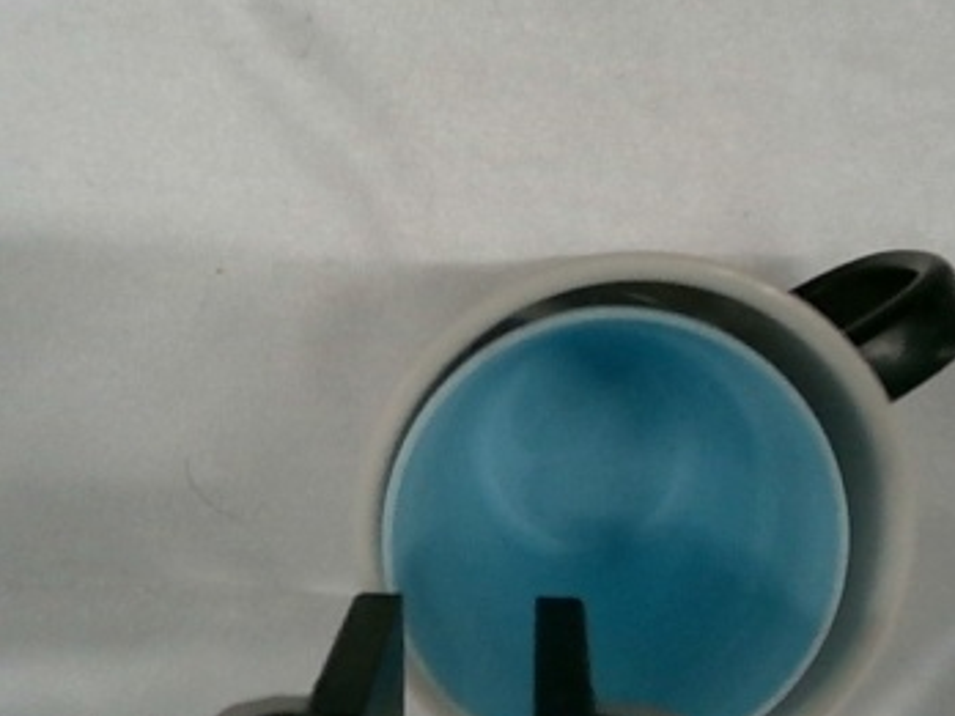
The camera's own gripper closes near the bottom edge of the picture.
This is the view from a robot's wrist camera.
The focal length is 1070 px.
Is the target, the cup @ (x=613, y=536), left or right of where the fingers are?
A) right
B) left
A

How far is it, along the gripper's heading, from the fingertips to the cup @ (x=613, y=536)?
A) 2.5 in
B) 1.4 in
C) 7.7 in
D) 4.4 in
A

